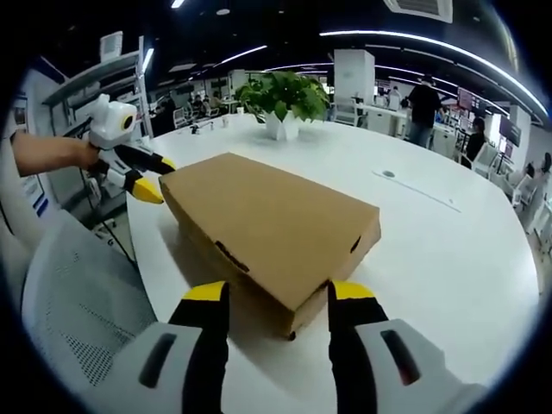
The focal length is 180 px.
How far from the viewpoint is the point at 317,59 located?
449.4 centimetres

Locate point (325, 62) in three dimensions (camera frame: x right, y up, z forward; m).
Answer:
(1.590, 4.604, 4.433)

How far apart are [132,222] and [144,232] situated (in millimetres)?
75

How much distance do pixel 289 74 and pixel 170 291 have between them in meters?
0.721

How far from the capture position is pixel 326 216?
0.154 metres

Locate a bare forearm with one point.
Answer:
(48, 153)

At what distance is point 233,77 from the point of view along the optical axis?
17.167 ft

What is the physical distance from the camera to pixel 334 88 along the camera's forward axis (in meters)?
4.626

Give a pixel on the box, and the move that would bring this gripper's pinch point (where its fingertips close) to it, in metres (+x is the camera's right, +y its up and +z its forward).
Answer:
[267,229], offset (-0.018, 0.035, 0.014)

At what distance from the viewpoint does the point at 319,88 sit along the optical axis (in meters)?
0.604

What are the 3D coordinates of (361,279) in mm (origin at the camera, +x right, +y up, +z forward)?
(112, -100, 206)

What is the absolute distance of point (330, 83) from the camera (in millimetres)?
4702

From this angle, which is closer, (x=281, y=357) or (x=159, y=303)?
(x=281, y=357)

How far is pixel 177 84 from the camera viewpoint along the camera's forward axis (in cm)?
471.2

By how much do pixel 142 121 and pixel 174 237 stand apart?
2336 mm

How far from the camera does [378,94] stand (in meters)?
4.366

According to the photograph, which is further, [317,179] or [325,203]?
[317,179]

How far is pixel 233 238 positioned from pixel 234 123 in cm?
123.3

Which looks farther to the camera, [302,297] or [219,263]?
[219,263]
